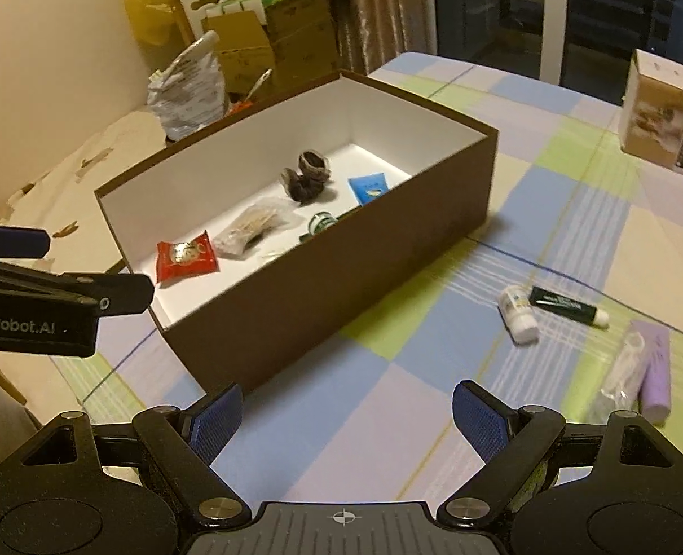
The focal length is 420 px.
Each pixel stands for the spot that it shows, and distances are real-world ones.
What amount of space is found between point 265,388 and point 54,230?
1122 mm

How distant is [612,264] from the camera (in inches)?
15.05

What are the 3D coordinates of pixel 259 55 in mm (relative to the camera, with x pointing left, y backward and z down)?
(255, -1156, -693)

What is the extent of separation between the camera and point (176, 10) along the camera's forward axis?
1.191 meters

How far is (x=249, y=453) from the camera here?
30.6 centimetres

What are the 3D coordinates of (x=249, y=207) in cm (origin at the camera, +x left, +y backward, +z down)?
(11.1, -49.5, -8.5)

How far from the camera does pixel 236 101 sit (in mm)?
1274

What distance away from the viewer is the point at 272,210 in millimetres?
470

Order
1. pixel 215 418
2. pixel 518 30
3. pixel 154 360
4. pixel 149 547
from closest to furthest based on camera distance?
1. pixel 149 547
2. pixel 215 418
3. pixel 154 360
4. pixel 518 30

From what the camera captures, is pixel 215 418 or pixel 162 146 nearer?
pixel 215 418

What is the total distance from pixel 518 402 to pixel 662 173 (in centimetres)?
44.6

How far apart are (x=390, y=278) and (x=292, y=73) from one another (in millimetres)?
1127

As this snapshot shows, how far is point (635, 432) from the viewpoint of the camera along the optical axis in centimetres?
7.1

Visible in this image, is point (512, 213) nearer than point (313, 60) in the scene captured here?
Yes

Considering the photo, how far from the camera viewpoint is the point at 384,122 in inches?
19.25

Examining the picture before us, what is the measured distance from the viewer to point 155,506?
53 mm

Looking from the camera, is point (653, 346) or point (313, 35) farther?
point (313, 35)

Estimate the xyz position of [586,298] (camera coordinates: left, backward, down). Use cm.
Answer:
(-24.2, -36.2, 2.0)

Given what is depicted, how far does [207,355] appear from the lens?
0.285 metres

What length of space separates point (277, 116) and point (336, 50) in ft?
3.880

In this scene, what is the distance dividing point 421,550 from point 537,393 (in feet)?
1.010

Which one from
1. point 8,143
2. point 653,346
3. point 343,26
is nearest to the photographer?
point 653,346

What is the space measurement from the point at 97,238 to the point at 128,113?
84.0 centimetres
